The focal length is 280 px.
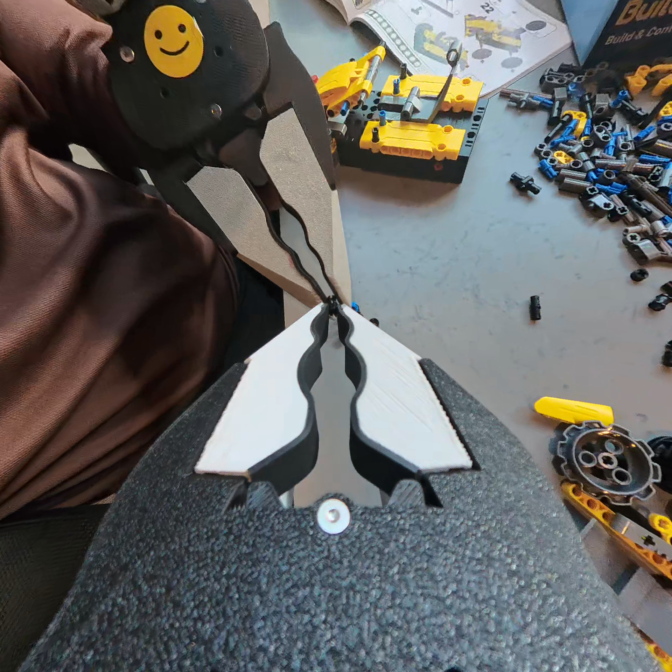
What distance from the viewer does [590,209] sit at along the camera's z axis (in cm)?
19.8

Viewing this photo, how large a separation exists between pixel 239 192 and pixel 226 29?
6.4 cm

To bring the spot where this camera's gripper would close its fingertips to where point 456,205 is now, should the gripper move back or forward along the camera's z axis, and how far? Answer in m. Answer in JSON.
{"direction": "forward", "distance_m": 0.068}

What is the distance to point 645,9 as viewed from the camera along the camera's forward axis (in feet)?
0.644

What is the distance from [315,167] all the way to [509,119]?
0.206 m

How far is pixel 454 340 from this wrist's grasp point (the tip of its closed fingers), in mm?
92

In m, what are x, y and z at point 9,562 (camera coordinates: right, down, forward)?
(-0.231, 0.160, 0.199)

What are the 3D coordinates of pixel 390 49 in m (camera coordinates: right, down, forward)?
(0.052, -0.275, 0.270)

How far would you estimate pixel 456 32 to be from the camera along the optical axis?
0.266 m

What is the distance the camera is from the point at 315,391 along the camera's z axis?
0.652 ft

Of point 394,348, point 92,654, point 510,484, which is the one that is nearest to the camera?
point 92,654

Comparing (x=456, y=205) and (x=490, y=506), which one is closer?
(x=490, y=506)

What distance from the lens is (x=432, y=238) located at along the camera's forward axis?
216mm

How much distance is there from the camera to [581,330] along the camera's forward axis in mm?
179

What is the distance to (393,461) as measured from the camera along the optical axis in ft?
0.215

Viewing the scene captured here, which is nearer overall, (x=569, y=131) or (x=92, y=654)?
(x=92, y=654)

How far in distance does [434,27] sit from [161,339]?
385 millimetres

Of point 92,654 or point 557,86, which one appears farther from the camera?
point 557,86

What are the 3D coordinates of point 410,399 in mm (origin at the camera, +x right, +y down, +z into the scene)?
(22, 18, 82)

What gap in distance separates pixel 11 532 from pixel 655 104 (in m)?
0.573

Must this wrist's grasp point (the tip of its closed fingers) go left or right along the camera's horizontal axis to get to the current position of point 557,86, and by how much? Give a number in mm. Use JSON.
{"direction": "right", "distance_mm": 179}

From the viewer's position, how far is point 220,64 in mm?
125

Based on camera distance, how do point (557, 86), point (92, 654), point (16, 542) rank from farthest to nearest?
point (557, 86)
point (16, 542)
point (92, 654)

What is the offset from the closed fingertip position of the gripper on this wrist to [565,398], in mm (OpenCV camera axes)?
(139, 52, 17)

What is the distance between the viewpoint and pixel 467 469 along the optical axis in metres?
0.064

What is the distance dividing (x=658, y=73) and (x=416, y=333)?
0.899ft

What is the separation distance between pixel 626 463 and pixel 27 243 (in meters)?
0.370
